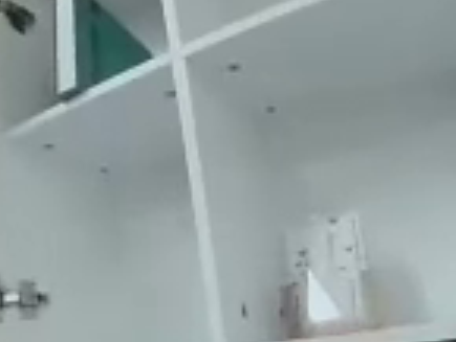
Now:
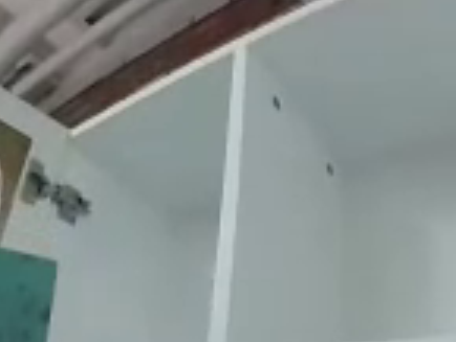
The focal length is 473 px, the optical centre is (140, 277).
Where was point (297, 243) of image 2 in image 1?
out of view
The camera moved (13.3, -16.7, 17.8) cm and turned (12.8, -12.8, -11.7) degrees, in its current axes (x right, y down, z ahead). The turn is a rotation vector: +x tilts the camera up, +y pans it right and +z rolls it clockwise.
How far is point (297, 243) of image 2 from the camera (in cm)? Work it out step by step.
In image 1: out of view, so can't triangulate
Depth ≈ 42.0 cm
